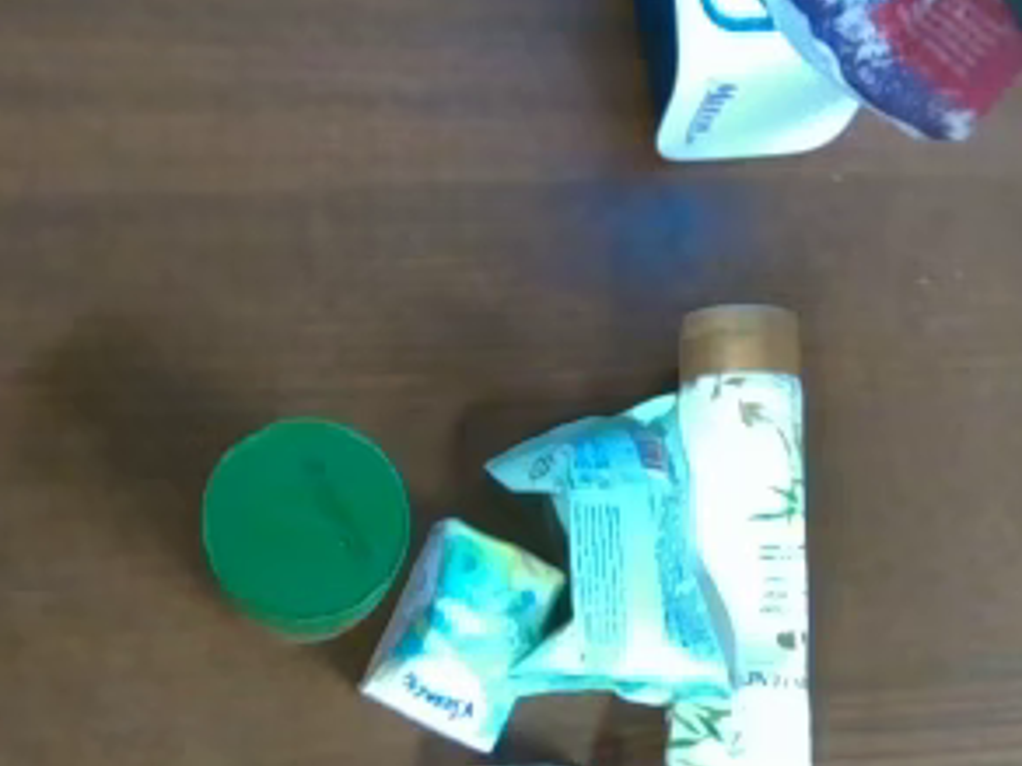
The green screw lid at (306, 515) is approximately 6.3 cm in width.
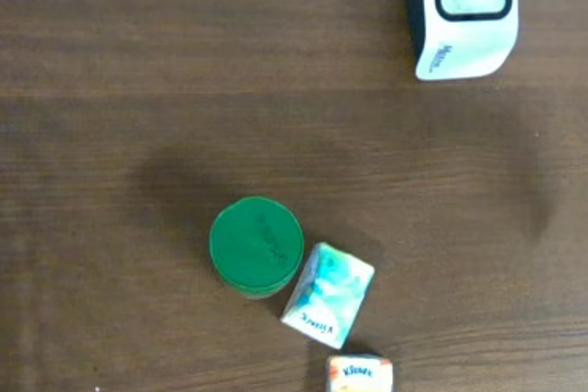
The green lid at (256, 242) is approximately 6.4 cm in width.
